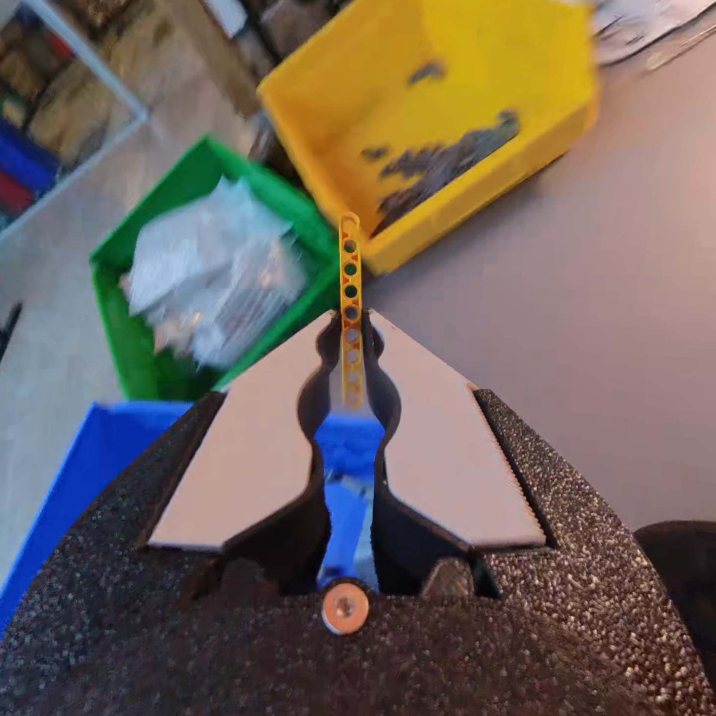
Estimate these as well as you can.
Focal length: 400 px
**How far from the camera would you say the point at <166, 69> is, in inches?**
147 inches.

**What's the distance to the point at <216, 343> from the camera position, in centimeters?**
It's about 32 centimeters away.

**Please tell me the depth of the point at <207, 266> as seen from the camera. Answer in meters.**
It's roughly 0.40 meters from the lens.

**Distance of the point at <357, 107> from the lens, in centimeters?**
51 centimeters from the camera.

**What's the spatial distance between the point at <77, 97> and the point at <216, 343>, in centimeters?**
That's roughly 626 centimeters.

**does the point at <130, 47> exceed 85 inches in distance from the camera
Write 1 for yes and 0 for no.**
1

